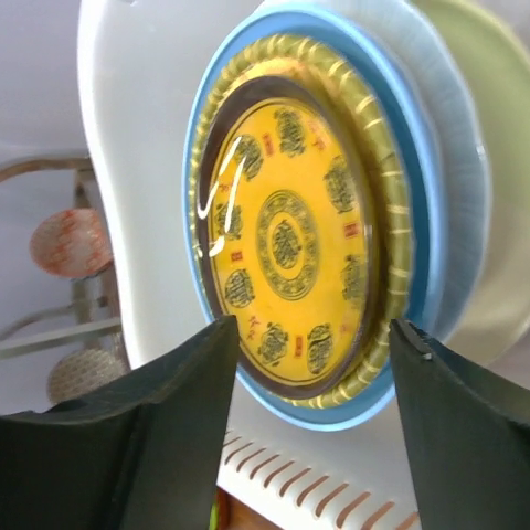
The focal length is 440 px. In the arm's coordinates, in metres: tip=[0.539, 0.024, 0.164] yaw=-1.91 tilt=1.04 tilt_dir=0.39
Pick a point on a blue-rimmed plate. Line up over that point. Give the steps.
Blue-rimmed plate: pixel (315, 22)
Going straight down, the gripper lands at: (366, 310)
Offset right in the image ≈ -0.030 m
Offset up in the image ≈ 0.110 m
Image right, in the arm's axes = (cos(yaw), sin(yaw)) = (cos(-1.91), sin(-1.91)) = (-0.333, -0.943)
Image up, in the arm's axes = (-sin(yaw), cos(yaw)) = (0.943, -0.333)
Move = offset right × image right + offset up × image up = -0.030 × (-0.333, -0.943) + 0.110 × (0.943, -0.333) = (0.114, -0.008) m
Target = tip + move = (0.539, 0.024) + (0.114, -0.008) = (0.653, 0.016) m
Length of the move = √(0.114² + (-0.008)²) = 0.114 m
Already lined up (within 0.02 m)? 0.114 ≥ 0.02, so no
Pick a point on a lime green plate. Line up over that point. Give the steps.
Lime green plate: pixel (521, 118)
Going straight down, the gripper lands at: (366, 310)
Offset right in the image ≈ 0.027 m
Offset up in the image ≈ 0.074 m
Image right, in the arm's axes = (cos(yaw), sin(yaw)) = (cos(-1.91), sin(-1.91)) = (-0.333, -0.943)
Image up, in the arm's axes = (-sin(yaw), cos(yaw)) = (0.943, -0.333)
Move = offset right × image right + offset up × image up = 0.027 × (-0.333, -0.943) + 0.074 × (0.943, -0.333) = (0.061, -0.050) m
Target = tip + move = (0.539, 0.024) + (0.061, -0.050) = (0.600, -0.026) m
Length of the move = √(0.061² + (-0.050)²) = 0.079 m
Already lined up (within 0.02 m)? 0.079 ≥ 0.02, so no
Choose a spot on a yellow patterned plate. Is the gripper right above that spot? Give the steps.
Yellow patterned plate: pixel (298, 188)
Going straight down, the gripper lands at: (366, 310)
Offset right in the image ≈ -0.050 m
Offset up in the image ≈ 0.046 m
Image right, in the arm's axes = (cos(yaw), sin(yaw)) = (cos(-1.91), sin(-1.91)) = (-0.333, -0.943)
Image up, in the arm's axes = (-sin(yaw), cos(yaw)) = (0.943, -0.333)
Move = offset right × image right + offset up × image up = -0.050 × (-0.333, -0.943) + 0.046 × (0.943, -0.333) = (0.060, 0.032) m
Target = tip + move = (0.539, 0.024) + (0.060, 0.032) = (0.599, 0.056) m
Length of the move = √(0.060² + 0.032²) = 0.068 m
Lined up (within 0.02 m)? 0.068 ≥ 0.02, so no
